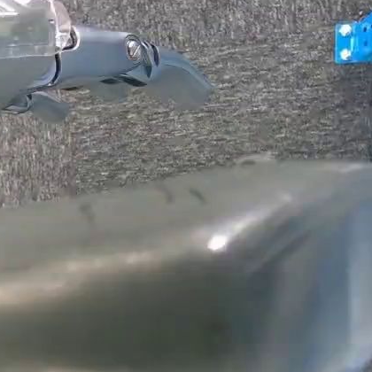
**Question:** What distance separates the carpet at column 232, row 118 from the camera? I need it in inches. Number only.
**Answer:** 26.8

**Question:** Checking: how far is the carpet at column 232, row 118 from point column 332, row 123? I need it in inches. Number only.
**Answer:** 6.2

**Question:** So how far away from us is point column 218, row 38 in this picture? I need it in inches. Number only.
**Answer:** 26.5

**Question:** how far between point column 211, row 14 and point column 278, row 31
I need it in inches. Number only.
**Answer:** 4.5

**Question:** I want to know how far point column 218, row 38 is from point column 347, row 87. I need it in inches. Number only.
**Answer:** 8.7

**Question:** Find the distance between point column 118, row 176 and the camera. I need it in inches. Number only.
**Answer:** 26.7

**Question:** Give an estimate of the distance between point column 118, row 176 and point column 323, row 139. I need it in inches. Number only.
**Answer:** 13.6

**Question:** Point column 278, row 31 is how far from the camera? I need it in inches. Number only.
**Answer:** 26.4

